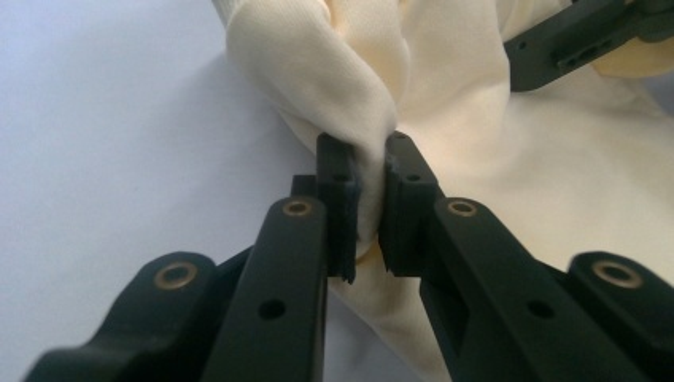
Which object, pixel (277,187) or pixel (474,298), has more distance to the camera? Reply in plain English.
=> Of pixel (277,187) and pixel (474,298), the one with the larger depth is pixel (277,187).
Distance of pixel (96,152) from the lens, in centimeters? Round it. Reply in plain English.
=> In this image, the depth of pixel (96,152) is roughly 11 centimetres.
In three-dimensional space, how far apart are pixel (85,136) and pixel (277,187), in centimeters? Round it. Reply in plain English.
=> The distance of pixel (85,136) from pixel (277,187) is about 6 centimetres.
How far does the camera sit from pixel (547,142), in centimeters? Round it. Reply in plain English.
=> The estimated depth of pixel (547,142) from the camera is 15 centimetres.
please estimate depth for pixel (10,206)
In centimeters, please. Round it. Reply in plain English.
=> Looking through the camera, pixel (10,206) is about 10 centimetres away.
How much distance lies between pixel (474,298) and pixel (38,89), point to point, in centimeters? Round it. Reply in plain English.
=> Straight-line distance, pixel (474,298) to pixel (38,89): 14 centimetres.
how far apart pixel (10,206) and pixel (547,142)
In centimeters, please. Round it. Reply in plain English.
=> As the crow flies, pixel (10,206) to pixel (547,142) is 20 centimetres.
Find the distance between pixel (85,136) and the camera. In centimeters, please. Round it. Reply in plain English.
=> Along the camera's viewing axis, pixel (85,136) is 11 centimetres out.
